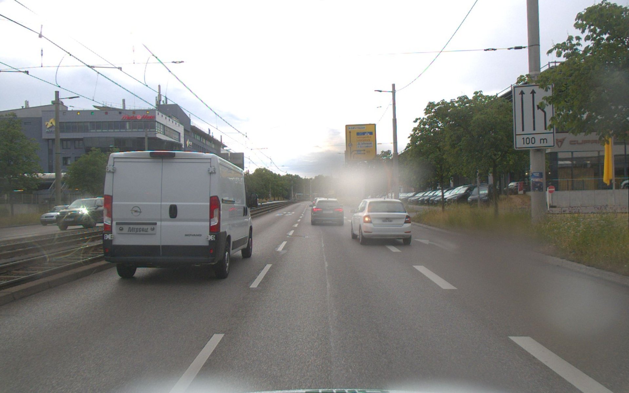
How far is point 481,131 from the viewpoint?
2005cm

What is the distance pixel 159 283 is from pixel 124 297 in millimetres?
1204

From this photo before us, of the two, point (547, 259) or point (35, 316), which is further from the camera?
point (547, 259)

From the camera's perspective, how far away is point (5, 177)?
43.0 meters

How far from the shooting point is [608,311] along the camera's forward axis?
23.3ft

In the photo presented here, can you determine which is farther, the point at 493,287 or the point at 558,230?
the point at 558,230

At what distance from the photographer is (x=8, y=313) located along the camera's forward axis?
6.81 meters

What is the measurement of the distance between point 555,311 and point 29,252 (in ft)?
46.7

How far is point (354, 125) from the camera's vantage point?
56.8 m

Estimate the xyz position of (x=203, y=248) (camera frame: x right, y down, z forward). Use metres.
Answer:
(-1.82, 0.82, 8.26)

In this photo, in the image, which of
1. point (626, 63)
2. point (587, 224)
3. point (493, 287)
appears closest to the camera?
point (493, 287)

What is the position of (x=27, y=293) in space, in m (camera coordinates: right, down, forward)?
(-4.31, 1.41, 7.79)

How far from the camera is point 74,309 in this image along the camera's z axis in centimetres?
718

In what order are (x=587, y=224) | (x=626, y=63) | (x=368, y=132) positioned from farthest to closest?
(x=368, y=132) → (x=587, y=224) → (x=626, y=63)

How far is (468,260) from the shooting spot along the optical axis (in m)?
12.7

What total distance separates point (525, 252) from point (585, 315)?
7.57 metres

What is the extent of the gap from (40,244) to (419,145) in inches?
802

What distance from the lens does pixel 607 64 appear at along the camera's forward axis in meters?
11.4

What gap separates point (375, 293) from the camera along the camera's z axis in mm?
8345

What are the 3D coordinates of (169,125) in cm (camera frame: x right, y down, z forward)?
(-237, -102, 834)

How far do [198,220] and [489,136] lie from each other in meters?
14.2

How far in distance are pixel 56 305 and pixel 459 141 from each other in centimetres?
1699

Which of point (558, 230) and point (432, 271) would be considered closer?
point (432, 271)
